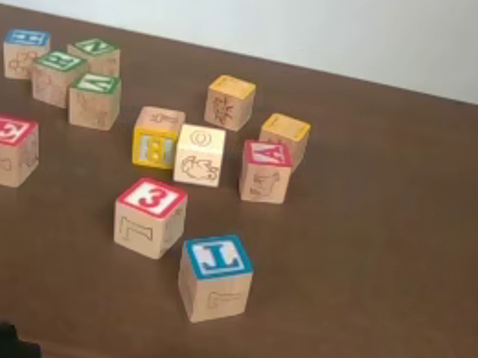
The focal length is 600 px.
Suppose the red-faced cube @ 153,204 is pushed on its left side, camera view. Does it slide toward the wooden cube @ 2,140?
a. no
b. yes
a
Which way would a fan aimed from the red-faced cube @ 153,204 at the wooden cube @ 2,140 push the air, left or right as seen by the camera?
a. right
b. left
b
